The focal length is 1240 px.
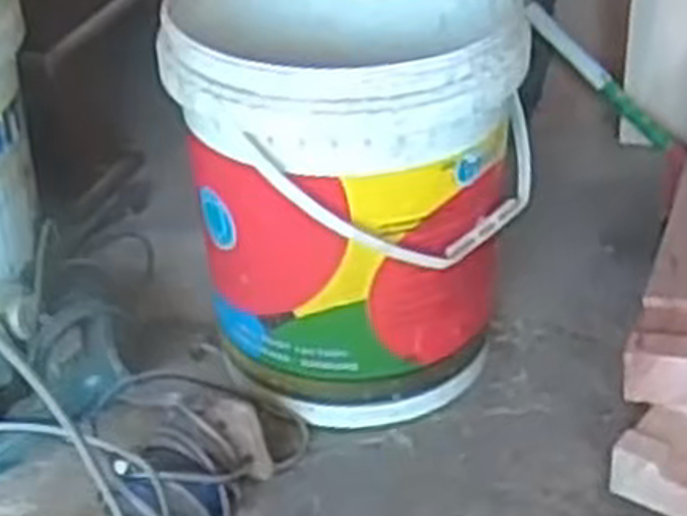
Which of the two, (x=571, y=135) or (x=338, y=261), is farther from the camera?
(x=571, y=135)

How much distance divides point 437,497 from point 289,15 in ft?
1.526

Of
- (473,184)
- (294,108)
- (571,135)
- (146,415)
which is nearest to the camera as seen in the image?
(294,108)

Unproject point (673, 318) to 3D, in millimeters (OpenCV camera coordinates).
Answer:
(294, 54, 1095)

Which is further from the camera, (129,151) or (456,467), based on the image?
(129,151)

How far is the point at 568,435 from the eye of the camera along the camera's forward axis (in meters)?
1.128

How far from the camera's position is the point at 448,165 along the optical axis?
39.48 inches

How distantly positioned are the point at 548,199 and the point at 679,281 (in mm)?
332

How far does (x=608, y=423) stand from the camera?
1138mm

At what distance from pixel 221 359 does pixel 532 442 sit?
12.71 inches

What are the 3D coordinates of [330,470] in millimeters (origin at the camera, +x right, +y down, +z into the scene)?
(-11, 189, 1098)

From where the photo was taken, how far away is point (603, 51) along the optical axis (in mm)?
1667

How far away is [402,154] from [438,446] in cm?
29.0

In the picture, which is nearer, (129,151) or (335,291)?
(335,291)

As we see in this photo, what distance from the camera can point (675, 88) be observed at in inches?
57.39

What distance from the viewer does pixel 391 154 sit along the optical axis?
0.982 m

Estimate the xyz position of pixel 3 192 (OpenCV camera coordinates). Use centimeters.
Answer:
(-31.6, -6.0, 116.5)

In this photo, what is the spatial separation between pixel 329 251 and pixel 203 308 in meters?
0.263

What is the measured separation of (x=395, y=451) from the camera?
1113 mm

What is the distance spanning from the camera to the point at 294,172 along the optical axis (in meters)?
0.974

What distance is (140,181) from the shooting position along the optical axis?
1530 mm

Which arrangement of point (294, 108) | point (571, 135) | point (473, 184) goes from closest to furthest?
point (294, 108) → point (473, 184) → point (571, 135)

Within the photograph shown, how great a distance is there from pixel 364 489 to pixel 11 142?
0.462 meters
